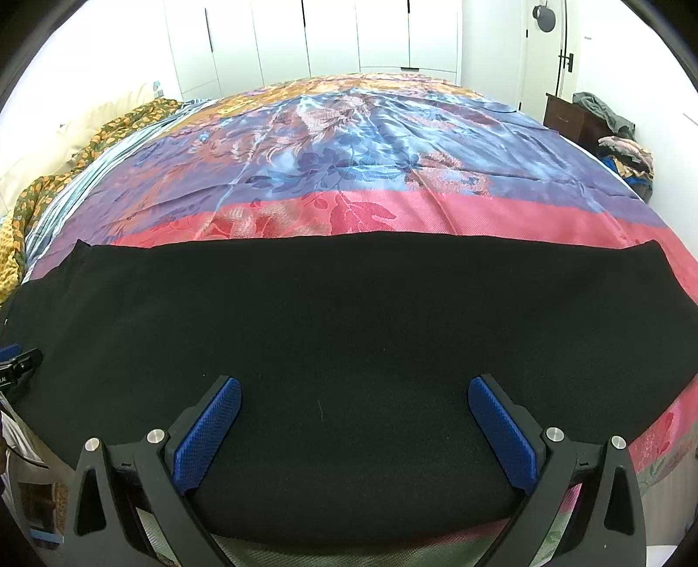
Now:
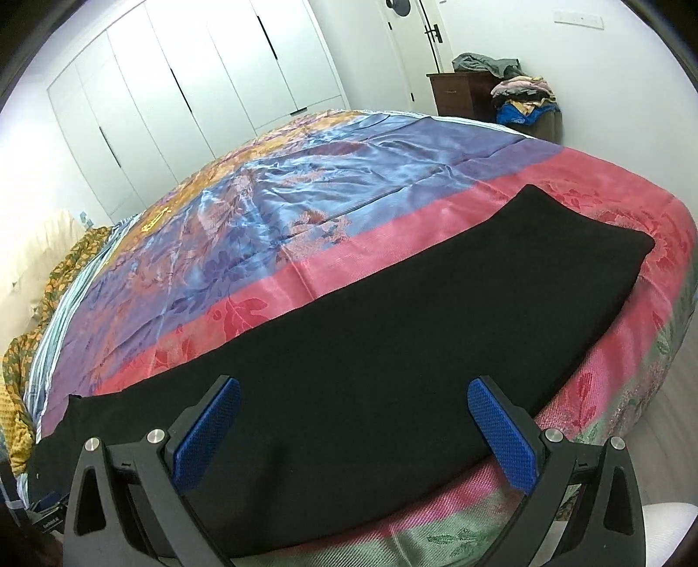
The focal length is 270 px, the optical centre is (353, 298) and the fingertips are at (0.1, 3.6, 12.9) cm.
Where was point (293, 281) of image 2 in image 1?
[430, 207]
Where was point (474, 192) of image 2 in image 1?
[604, 219]
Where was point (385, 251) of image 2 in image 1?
[530, 226]
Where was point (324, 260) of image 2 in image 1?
[466, 203]
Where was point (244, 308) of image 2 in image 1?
[363, 209]
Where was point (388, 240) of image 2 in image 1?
[533, 218]
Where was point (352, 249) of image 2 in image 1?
[497, 208]
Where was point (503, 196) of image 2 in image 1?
[624, 236]
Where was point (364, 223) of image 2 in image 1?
[507, 191]
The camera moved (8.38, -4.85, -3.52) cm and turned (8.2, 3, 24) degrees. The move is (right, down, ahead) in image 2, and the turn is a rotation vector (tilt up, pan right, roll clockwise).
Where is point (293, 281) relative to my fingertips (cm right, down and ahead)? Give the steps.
Match in image 1: (430, 207)
Lens distortion: small
Without the rotation = (430, 207) rotated by (-8.2, -3, -24) degrees = (379, 229)
Disparity in x = 379 - 293 = 86 px
Pixels from centre = 379 - 353 = 26 px
Depth = (focal length * move right - pixels from centre * move ahead) / disparity = (270 * 8.38 - 26 * (-3.52)) / 86 = (2262.6 - (-91.52)) / 86 = 2354.12 / 86 = 27.4 cm
Right of the camera = (x - centre x) * depth / focal length = (293 - 353) * 27.4 / 270 = -6.1 cm
Down from the camera = (y - centre y) * depth / focal length = (281 - 298) * 27.4 / 270 = -1.7 cm
Offset = (right, down, depth) - fingertips = (-6.1, -1.7, 27.4) - (0.1, 3.6, 12.9) = (-6.2, -5.3, 14.5) cm
Is that point where the fingertips would close? no
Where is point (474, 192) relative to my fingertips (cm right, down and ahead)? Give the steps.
Match in image 1: (604, 219)
Lens distortion: too large to triangulate
Estimated depth ≈ 26.7 cm
Right of the camera ≈ 13.8 cm
Down from the camera ≈ -12.1 cm
Offset = (right, down, depth) - fingertips = (13.8, -12.1, 26.7) - (0.1, 3.6, 12.9) = (13.7, -15.7, 13.8) cm
Is that point where the fingertips would close? no
